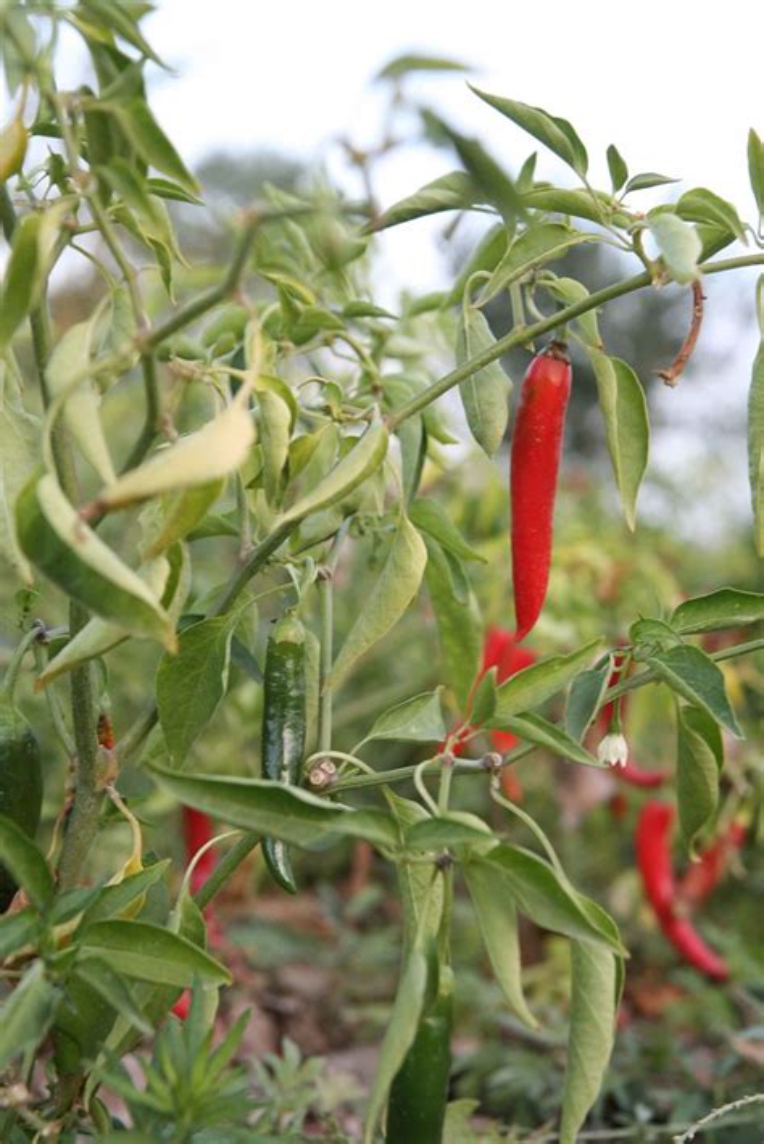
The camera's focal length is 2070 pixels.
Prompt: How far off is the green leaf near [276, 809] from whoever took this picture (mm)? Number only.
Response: 567

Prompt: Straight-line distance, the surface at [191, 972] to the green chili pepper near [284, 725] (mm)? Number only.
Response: 90

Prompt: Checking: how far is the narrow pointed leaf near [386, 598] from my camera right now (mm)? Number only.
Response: 638

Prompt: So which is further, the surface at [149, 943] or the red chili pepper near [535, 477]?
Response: red chili pepper near [535, 477]

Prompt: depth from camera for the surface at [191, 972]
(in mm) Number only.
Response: 581

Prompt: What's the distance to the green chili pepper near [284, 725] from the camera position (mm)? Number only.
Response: 638

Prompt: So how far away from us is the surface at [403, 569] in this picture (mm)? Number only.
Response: 635

